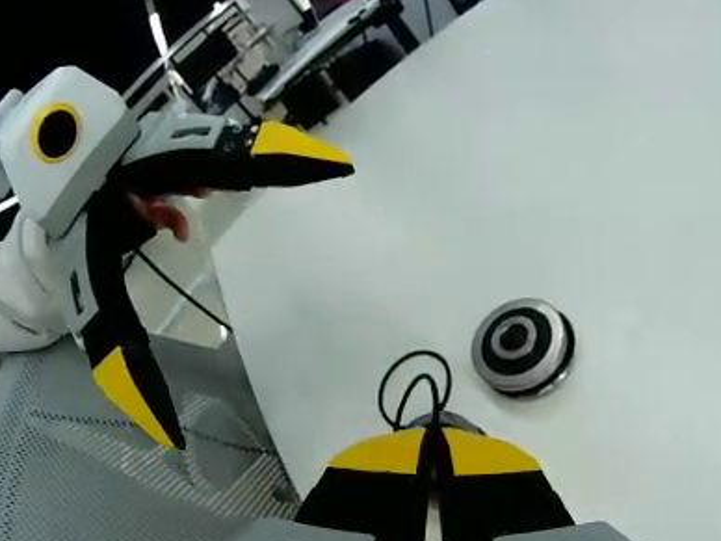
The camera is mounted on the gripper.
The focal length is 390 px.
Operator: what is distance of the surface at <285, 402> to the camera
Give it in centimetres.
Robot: Approximately 25.1 centimetres
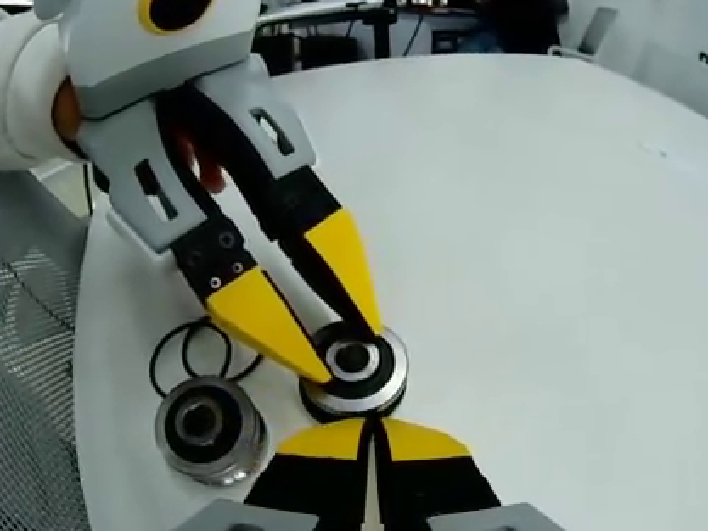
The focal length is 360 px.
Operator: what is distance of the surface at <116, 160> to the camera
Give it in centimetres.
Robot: Approximately 10.5 centimetres
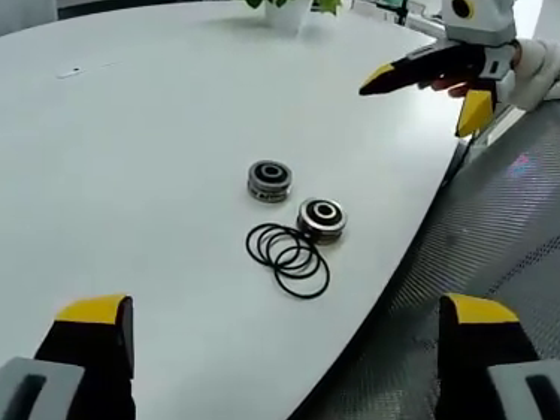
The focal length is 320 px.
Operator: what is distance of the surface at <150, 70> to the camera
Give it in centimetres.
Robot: Approximately 48.8 centimetres
